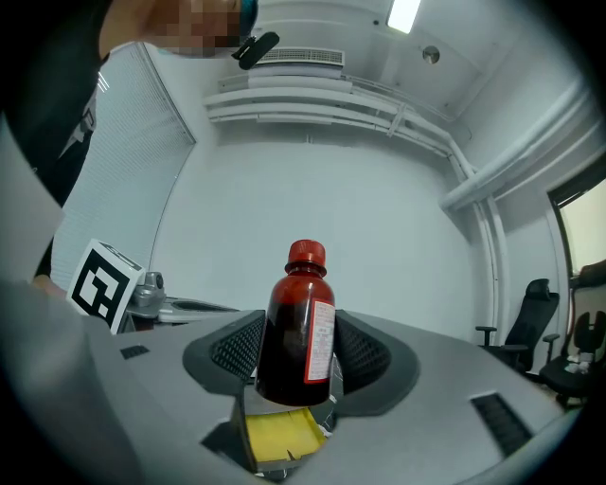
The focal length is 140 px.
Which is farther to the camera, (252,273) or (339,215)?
(339,215)

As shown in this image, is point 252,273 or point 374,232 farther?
point 374,232

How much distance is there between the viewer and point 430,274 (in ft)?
3.563

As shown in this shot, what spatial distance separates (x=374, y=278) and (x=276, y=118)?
1.850 m

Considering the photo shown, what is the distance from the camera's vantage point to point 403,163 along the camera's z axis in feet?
4.791

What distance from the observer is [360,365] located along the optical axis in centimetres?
6.6

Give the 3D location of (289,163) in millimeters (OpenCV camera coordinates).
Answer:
(-145, -793, 1357)

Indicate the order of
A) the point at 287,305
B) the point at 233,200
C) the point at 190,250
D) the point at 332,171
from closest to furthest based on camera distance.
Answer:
the point at 287,305
the point at 190,250
the point at 233,200
the point at 332,171

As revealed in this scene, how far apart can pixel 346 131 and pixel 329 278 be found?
1844mm

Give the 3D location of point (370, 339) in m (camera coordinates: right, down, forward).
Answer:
(0.035, 0.052, 0.062)

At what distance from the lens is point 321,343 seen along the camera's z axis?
83 millimetres

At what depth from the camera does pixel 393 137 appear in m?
1.600

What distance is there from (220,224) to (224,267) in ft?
1.190

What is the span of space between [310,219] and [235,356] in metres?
1.152

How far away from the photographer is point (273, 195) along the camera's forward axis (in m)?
1.224

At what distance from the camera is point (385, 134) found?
1605mm

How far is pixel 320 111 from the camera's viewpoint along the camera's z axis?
3.782ft

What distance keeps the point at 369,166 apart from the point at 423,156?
112.5 cm

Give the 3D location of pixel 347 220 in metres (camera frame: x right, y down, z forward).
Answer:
(0.380, -0.176, 1.202)

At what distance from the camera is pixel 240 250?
1049 millimetres

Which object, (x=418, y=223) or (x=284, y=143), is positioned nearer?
(x=418, y=223)

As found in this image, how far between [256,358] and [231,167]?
1.643 meters

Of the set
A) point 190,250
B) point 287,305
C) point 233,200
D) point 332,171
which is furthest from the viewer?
point 332,171
